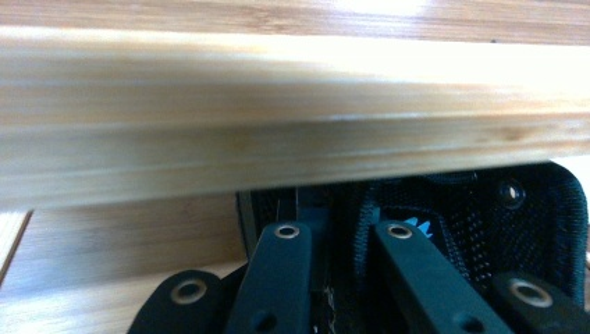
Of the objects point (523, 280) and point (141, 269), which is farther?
point (141, 269)

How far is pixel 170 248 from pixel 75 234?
6.7 cm

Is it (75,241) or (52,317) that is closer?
(52,317)

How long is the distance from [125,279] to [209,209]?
7.4cm

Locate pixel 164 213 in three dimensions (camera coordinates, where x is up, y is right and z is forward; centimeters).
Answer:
(-3.6, -10.2, 23.5)

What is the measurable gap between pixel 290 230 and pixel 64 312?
184 millimetres

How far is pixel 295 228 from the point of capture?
0.247ft

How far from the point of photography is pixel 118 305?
7.29 inches

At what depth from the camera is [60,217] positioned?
0.718 ft

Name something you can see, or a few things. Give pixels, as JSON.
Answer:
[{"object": "black shoe", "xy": [445, 230]}]

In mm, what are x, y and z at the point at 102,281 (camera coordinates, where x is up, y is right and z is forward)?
(-74, -124, 193)

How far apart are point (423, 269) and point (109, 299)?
0.199 meters

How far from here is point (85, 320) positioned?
0.177 meters

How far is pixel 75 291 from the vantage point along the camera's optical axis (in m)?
0.187

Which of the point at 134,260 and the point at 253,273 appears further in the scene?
the point at 134,260

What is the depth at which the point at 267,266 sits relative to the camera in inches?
2.43

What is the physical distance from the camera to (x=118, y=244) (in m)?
0.212

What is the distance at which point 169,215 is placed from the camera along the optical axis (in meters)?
0.234
